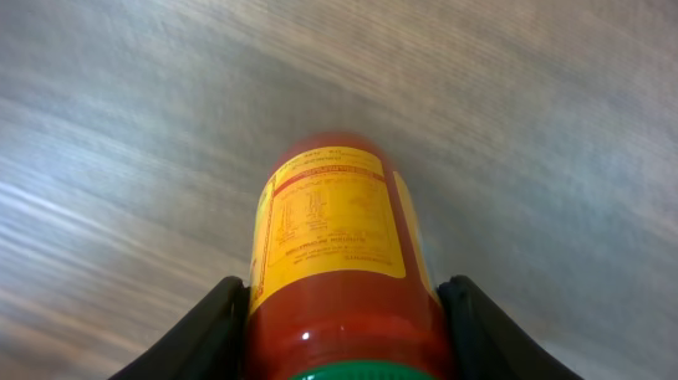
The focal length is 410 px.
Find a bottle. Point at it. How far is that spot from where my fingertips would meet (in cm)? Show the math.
Where the fingertips would meet: pixel (344, 299), depth ≈ 9.5 cm
Bottle: pixel (345, 318), depth ≈ 7.0 cm
Ahead = object depth - fingertip depth = 7.0 - 9.5 = -2.5 cm
Right of the fingertips ≈ 0.0 cm
Down from the fingertips ≈ -0.6 cm
Straight-line distance = sqrt(ahead^2 + right^2 + down^2) = sqrt((-2.5)^2 + 0.0^2 + (-0.6)^2) = 2.6 cm
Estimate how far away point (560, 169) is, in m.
0.230
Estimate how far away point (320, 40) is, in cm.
20.9
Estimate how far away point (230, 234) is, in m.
0.246
